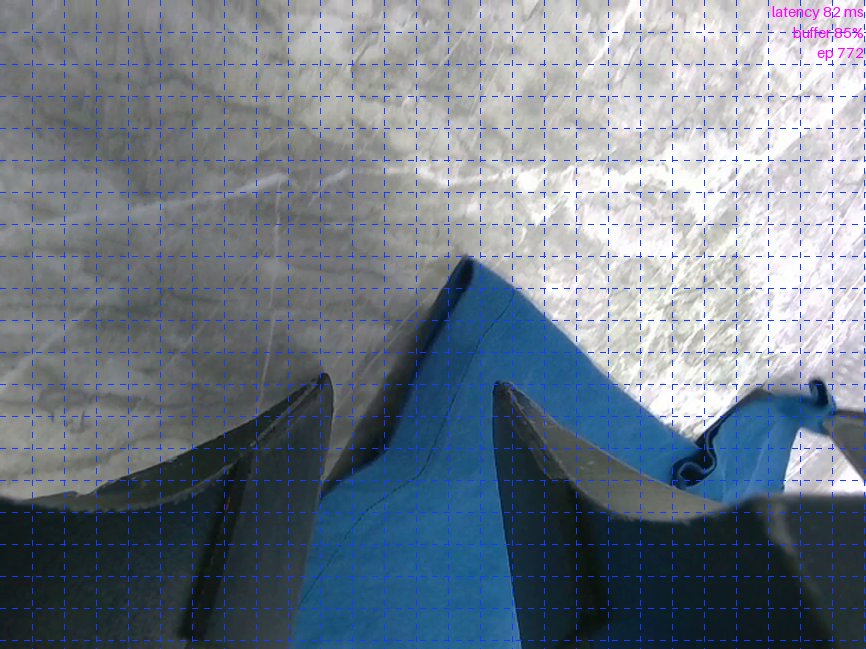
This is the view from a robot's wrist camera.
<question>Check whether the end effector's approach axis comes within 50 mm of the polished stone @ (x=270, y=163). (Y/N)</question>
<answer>N</answer>
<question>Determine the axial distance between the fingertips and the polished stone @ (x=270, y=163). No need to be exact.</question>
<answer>19 mm</answer>
